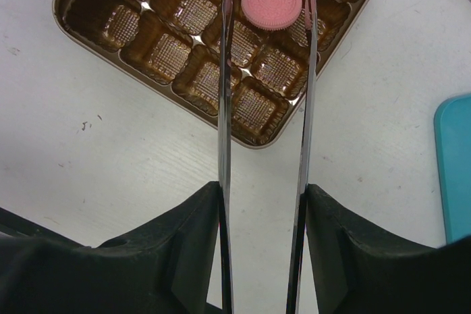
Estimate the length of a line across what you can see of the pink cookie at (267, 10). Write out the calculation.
Actual size ≈ 4.1 cm
Opposite edges: (243, 10), (300, 10)
Size in the image = 300 - 243 = 57 px
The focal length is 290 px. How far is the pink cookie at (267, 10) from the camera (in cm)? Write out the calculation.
Distance from the camera = focal length × actual size / size in the image = 290 × 4.1 / 57 = 20.9 cm
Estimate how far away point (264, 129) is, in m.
0.272
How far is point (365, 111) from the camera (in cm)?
28.6
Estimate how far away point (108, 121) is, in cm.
26.7
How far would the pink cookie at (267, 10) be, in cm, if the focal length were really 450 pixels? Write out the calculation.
Distance from the camera = focal length × actual size / size in the image = 450 × 4.1 / 57 = 32.4 cm
